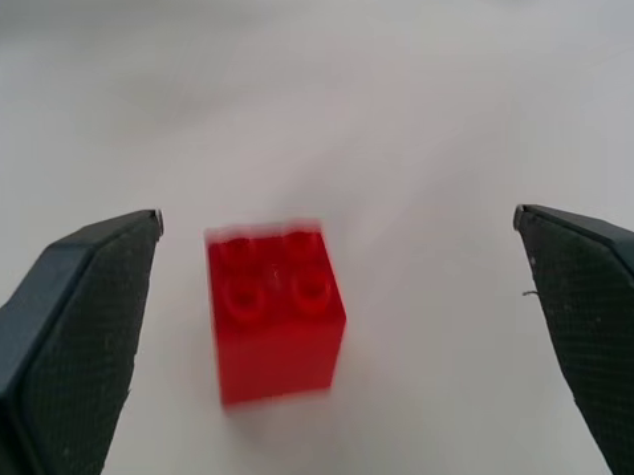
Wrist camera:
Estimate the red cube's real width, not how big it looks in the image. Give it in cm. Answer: 3.2 cm
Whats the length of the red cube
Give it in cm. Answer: 4.7 cm
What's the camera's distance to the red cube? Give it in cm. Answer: 12.7 cm
